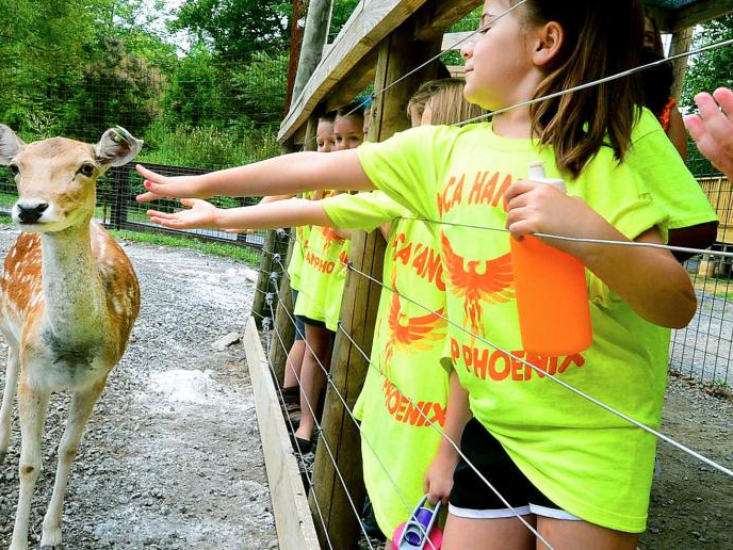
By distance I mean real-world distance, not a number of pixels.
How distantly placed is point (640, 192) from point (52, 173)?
1.98 m

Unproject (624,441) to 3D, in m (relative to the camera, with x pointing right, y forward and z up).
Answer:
(0.43, 1.16, -0.28)

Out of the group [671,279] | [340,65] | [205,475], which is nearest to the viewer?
[671,279]

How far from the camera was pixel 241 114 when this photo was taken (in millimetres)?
14631

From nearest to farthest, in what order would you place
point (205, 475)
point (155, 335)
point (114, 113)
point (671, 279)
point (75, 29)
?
point (671, 279)
point (205, 475)
point (155, 335)
point (114, 113)
point (75, 29)

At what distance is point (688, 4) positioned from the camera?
12.9 ft

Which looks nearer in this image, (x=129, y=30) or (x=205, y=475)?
(x=205, y=475)

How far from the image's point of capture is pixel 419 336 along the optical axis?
75.1 inches

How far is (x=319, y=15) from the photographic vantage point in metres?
5.66

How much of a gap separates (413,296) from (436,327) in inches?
4.8

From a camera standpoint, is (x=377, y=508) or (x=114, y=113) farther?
(x=114, y=113)

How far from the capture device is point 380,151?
1531 millimetres

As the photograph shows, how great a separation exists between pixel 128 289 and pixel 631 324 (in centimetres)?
261

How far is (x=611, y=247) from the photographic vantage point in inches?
39.4

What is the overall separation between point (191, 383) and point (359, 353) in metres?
2.64

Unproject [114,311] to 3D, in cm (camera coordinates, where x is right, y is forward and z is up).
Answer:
(-106, 291, -16)

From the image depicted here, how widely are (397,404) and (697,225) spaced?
988mm

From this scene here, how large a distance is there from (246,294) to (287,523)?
602cm

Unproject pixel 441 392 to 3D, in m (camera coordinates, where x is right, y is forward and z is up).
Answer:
(0.20, 1.85, -0.31)

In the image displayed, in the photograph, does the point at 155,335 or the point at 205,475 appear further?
the point at 155,335

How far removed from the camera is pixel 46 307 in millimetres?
2513

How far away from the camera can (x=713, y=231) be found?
1.15 m

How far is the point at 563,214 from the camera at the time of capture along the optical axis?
0.97 m
